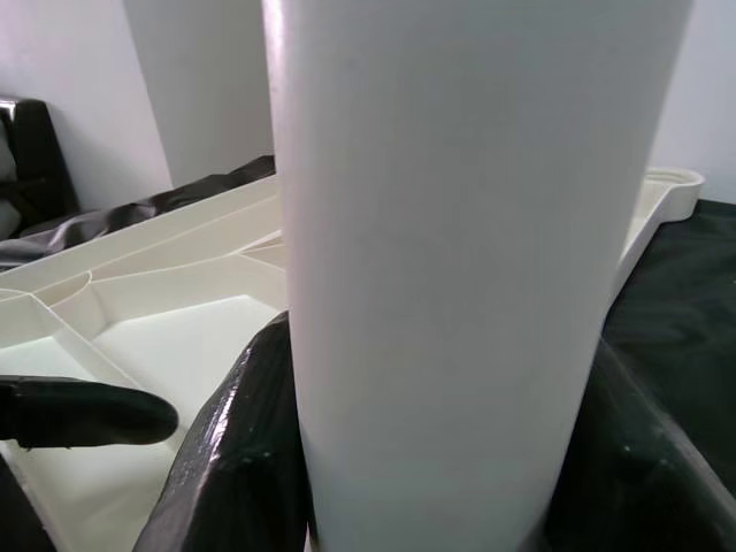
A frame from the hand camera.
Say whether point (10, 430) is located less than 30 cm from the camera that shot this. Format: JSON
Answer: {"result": true}
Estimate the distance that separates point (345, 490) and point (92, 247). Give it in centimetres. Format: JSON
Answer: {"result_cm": 30.5}
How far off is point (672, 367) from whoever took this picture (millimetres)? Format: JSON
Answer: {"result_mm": 249}
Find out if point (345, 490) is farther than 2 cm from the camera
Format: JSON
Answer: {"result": true}
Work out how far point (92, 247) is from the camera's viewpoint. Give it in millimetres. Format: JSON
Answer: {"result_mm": 302}
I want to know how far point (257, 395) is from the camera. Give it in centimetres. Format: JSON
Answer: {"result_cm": 6.2}
